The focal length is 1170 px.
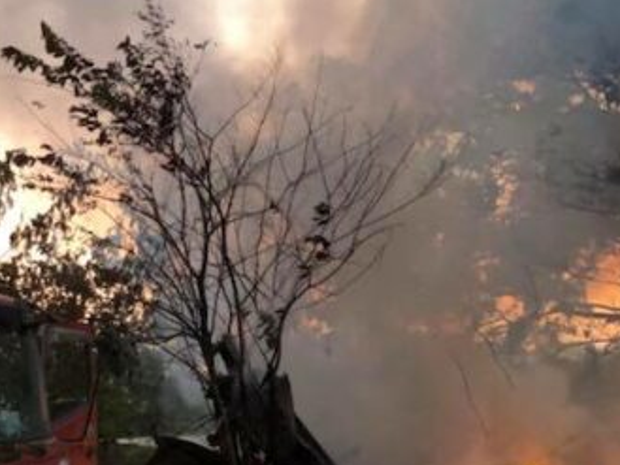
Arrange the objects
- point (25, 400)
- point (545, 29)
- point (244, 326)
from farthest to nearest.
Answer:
1. point (545, 29)
2. point (244, 326)
3. point (25, 400)

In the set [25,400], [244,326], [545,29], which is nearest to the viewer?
[25,400]

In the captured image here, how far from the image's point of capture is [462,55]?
11559 millimetres

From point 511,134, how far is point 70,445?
267 inches

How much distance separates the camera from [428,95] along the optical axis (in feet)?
37.6

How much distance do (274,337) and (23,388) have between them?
148 inches

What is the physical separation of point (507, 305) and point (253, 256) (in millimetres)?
3851

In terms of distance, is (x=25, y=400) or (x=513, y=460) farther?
(x=513, y=460)

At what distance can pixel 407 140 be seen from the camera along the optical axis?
36.4ft

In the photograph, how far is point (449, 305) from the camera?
12.3m

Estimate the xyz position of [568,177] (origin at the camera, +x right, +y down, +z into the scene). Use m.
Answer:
(2.48, -0.52, 11.43)

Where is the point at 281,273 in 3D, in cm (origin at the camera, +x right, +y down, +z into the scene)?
(-24, 35, 982)

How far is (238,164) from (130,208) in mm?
942

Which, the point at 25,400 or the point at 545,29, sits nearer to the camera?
the point at 25,400

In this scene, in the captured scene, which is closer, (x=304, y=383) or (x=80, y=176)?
(x=80, y=176)

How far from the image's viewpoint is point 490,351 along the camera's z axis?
12.5 m

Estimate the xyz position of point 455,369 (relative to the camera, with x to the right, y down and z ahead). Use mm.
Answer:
(1553, 1482, 12612)

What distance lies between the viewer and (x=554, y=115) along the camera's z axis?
37.7 ft

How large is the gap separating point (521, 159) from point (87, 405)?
6.60 meters

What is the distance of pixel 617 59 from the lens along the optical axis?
10.8 m

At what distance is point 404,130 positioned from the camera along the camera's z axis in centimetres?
1112

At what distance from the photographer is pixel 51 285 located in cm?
1028

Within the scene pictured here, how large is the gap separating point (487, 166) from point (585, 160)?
0.99 metres
